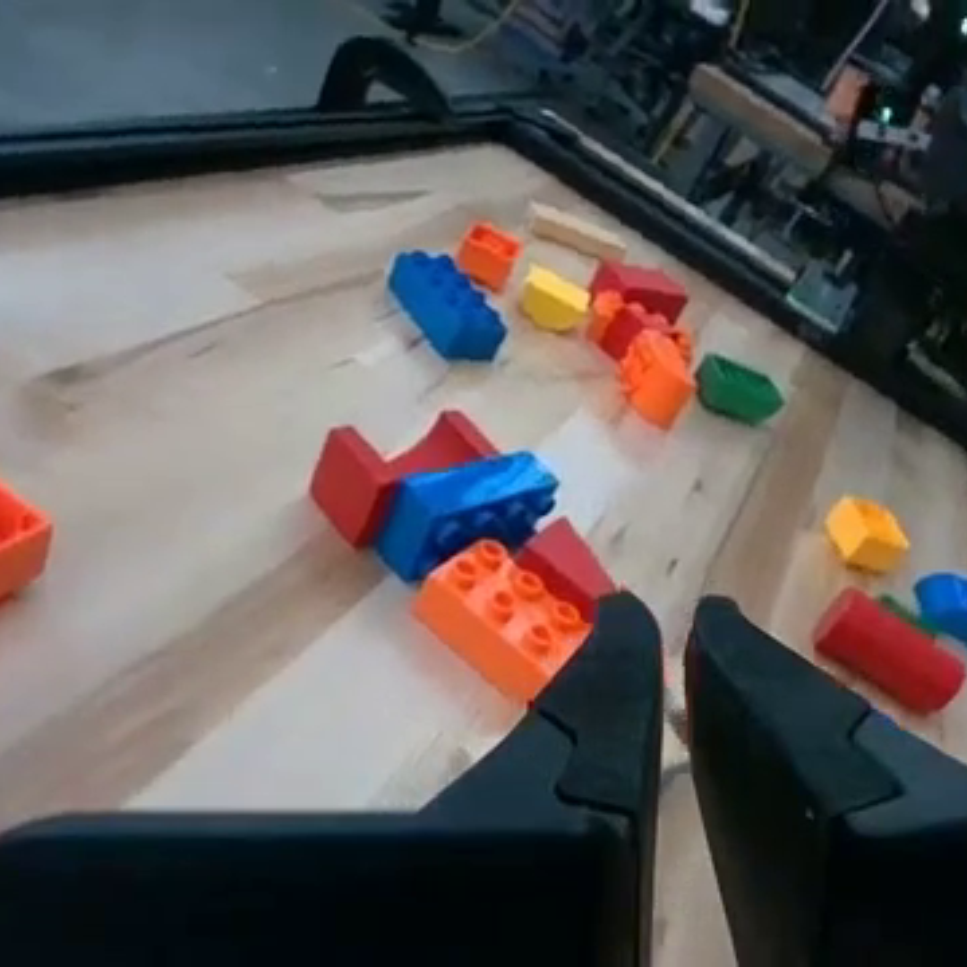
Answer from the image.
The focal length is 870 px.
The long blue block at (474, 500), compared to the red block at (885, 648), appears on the left side in the image.
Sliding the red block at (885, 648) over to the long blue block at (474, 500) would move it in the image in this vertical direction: up.
